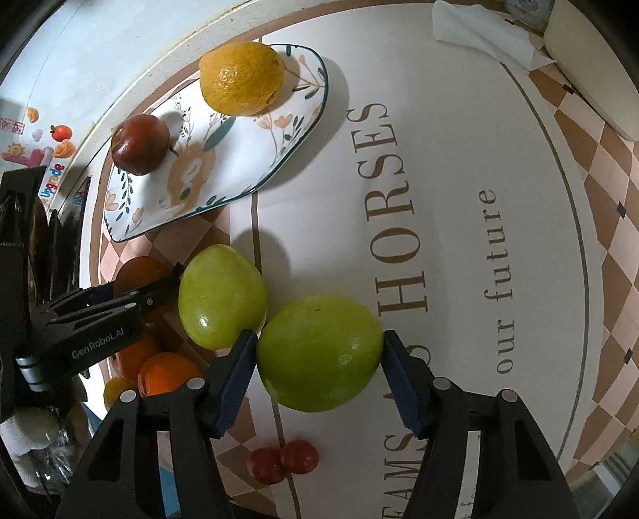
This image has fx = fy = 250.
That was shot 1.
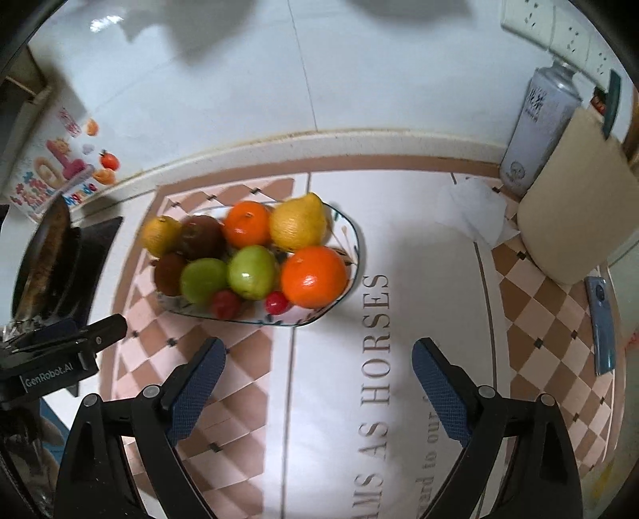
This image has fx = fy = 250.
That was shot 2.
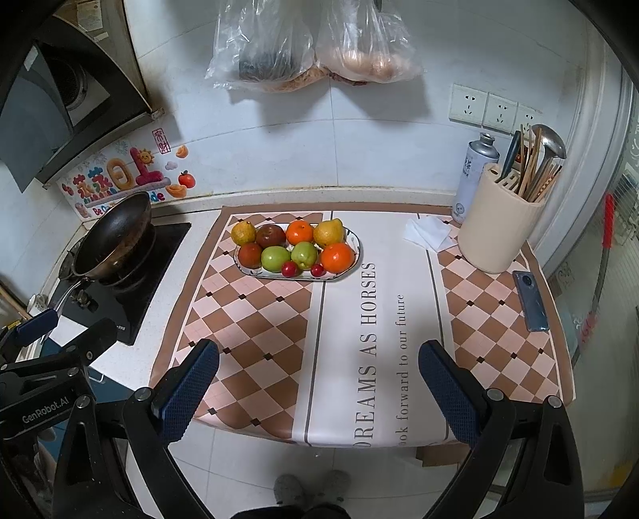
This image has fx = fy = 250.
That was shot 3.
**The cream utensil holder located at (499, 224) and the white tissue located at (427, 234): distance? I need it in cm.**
17.9 cm

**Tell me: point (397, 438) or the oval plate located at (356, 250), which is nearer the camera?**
point (397, 438)

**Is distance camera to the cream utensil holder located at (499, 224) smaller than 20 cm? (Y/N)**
N

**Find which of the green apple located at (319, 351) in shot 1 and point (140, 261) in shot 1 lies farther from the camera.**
point (140, 261) in shot 1

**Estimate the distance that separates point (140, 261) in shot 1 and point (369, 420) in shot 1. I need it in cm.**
20.1 cm

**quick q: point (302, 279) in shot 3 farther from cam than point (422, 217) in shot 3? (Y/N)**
N

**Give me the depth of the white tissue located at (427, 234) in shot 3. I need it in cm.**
52.3 cm

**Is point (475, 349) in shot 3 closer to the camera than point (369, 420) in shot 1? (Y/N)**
N

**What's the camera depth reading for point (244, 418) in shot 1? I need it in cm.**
16.0 cm

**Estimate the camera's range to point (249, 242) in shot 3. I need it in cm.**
51.9 cm

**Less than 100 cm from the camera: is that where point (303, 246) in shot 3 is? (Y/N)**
Y

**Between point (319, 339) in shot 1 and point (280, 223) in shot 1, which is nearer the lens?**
point (319, 339) in shot 1

